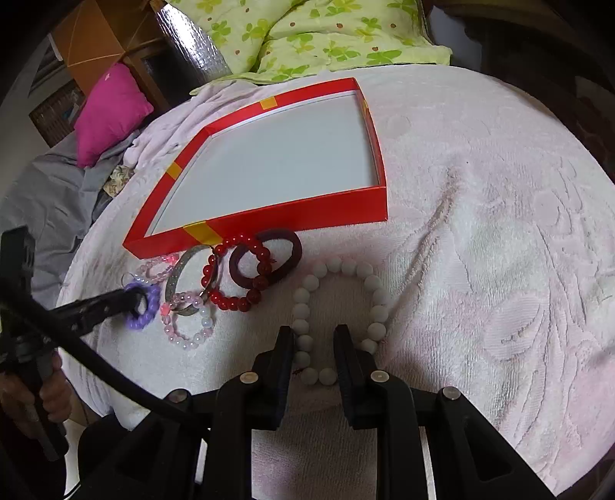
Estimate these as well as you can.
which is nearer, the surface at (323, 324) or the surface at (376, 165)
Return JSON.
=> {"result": "surface at (323, 324)"}
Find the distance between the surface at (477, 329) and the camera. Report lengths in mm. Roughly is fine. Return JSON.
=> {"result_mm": 99}
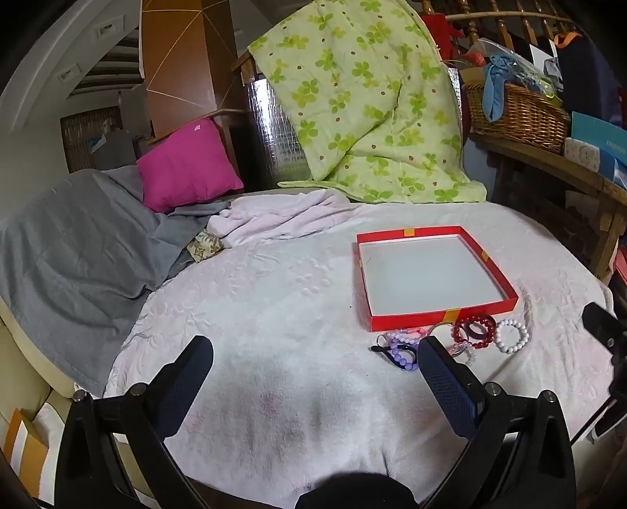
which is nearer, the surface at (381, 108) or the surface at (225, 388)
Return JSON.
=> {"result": "surface at (225, 388)"}
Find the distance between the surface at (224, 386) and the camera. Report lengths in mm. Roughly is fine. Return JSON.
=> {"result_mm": 302}
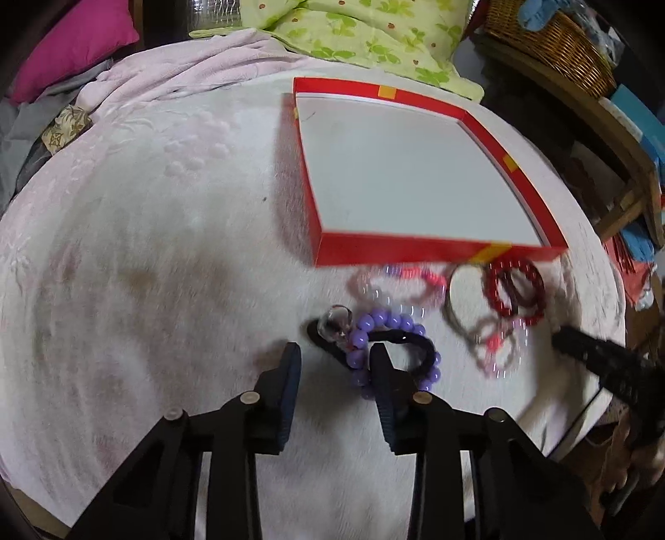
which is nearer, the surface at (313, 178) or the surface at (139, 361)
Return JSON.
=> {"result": "surface at (139, 361)"}
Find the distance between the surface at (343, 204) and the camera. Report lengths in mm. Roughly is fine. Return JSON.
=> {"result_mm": 173}
